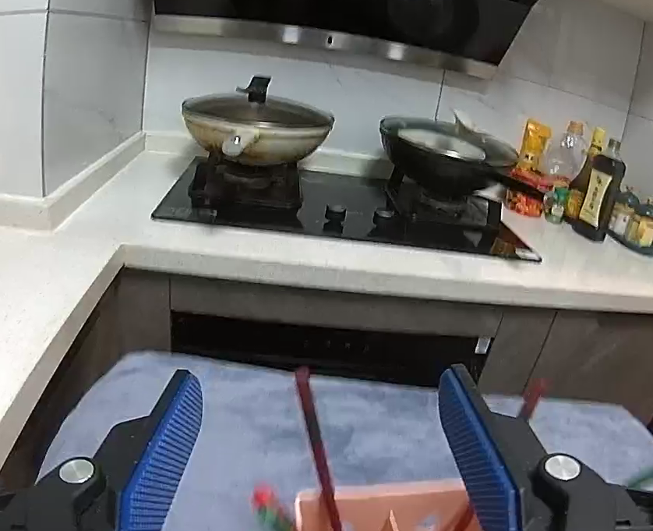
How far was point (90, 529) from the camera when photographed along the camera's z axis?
0.064m

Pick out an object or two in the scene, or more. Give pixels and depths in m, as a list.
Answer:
- green-and-red utensil [274, 515]: 0.170 m
- hob [340, 210]: 0.894 m
- blue towel [224, 444]: 0.458 m

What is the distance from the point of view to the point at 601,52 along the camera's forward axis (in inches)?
46.97

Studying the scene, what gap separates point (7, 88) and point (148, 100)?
60.4cm

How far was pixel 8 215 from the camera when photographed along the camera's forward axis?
0.671 metres

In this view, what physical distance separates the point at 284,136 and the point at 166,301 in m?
0.372

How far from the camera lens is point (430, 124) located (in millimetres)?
1034

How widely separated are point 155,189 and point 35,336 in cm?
53.6

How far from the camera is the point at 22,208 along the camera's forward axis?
0.670m

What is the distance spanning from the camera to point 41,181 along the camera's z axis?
66.7 cm

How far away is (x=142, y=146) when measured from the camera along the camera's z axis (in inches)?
47.05

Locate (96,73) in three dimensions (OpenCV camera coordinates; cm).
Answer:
(-45.1, -37.3, 80.8)

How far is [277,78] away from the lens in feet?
3.870

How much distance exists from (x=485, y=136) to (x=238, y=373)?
2.629 ft

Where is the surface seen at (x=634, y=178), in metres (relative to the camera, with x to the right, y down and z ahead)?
(0.962, -0.262, 1.254)

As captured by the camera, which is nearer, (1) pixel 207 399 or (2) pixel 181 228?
(1) pixel 207 399

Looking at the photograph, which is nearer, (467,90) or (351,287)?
(351,287)

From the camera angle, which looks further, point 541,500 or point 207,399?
point 207,399
